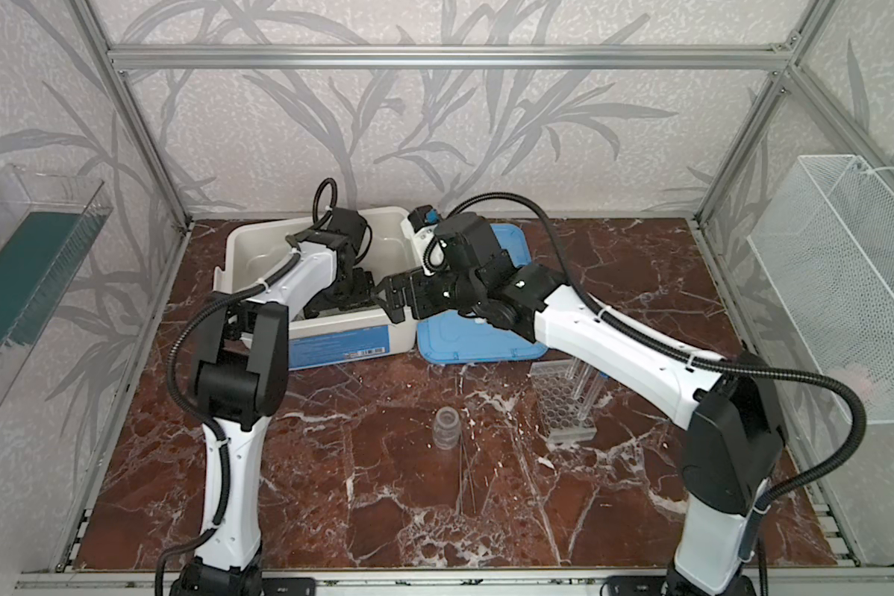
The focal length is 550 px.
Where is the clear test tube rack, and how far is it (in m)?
(568, 393), 0.938 m
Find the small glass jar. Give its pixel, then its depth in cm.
(446, 429), 84.8 cm
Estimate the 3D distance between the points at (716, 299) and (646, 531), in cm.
50.0
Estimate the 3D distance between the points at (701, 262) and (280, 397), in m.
0.938
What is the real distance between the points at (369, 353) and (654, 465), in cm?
50.7
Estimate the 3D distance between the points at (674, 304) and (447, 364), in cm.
47.6
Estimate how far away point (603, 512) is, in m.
0.843
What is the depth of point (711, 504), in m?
0.512
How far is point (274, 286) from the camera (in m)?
0.647
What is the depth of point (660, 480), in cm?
87.0
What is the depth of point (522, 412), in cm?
94.2
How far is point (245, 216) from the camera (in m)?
1.262
